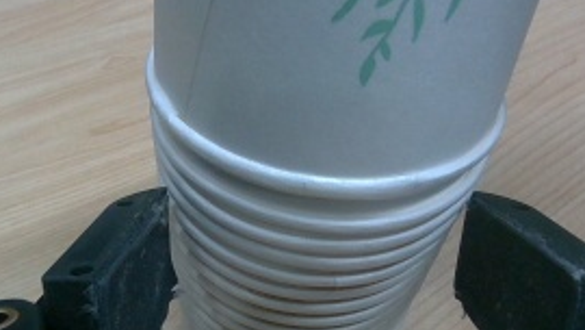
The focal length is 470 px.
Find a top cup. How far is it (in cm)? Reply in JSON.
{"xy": [339, 51], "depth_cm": 5.6}
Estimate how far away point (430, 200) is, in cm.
7.2
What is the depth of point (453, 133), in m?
0.067
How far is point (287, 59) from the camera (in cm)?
6.8
